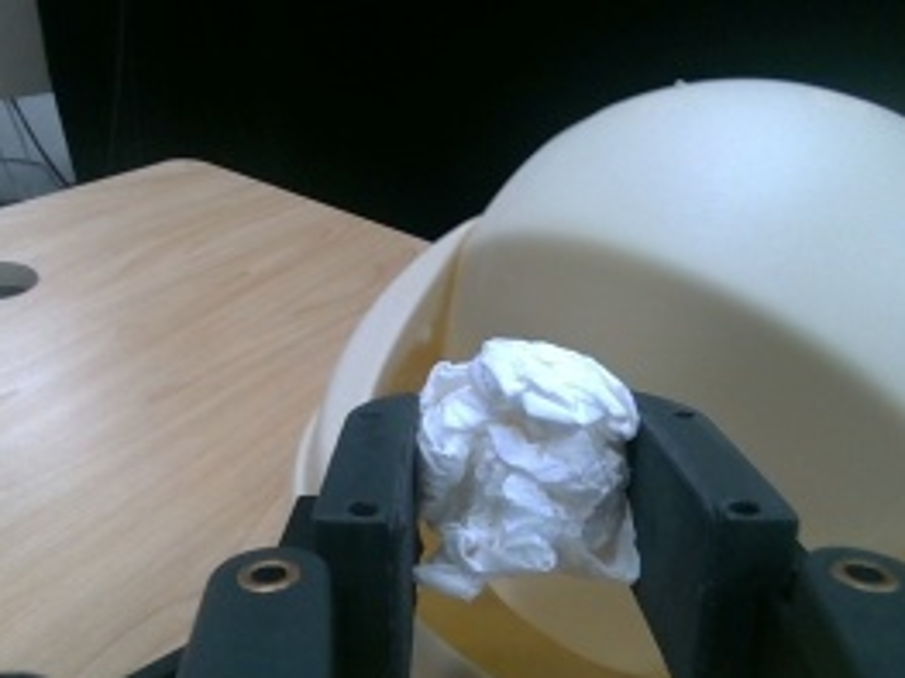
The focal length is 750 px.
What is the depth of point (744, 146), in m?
0.125
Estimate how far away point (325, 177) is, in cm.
121.3
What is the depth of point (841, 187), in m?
0.120
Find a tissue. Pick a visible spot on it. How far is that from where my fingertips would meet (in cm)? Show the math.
Where the fingertips would meet: at (504, 463), depth ≈ 11.4 cm
Tissue: at (528, 414), depth ≈ 9.2 cm
Forward = object depth - fingertip depth = 9.2 - 11.4 = -2.2 cm
Right of the fingertips ≈ 0.1 cm
Down from the fingertips ≈ -0.7 cm
Straight-line distance = sqrt(forward^2 + right^2 + down^2) = sqrt((-2.2)^2 + 0.1^2 + (-0.7)^2) = 2.3 cm
